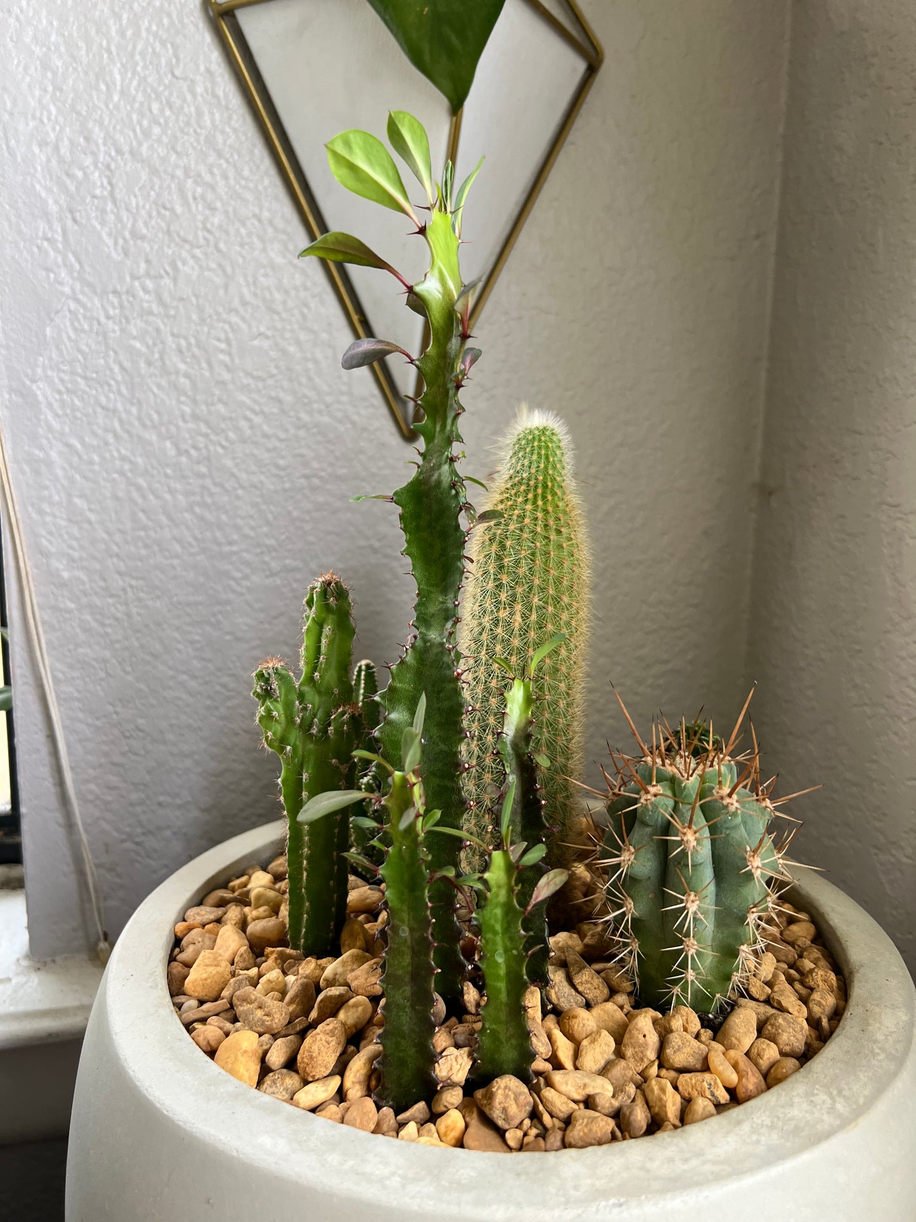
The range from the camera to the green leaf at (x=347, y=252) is 19.2 inches.
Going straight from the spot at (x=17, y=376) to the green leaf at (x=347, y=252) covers 9.6 inches.
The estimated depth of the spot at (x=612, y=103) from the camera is 27.5 inches.
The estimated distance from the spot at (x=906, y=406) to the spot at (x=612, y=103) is 8.6 inches.
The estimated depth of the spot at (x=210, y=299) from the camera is 26.4 inches.
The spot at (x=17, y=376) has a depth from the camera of 25.9 inches.
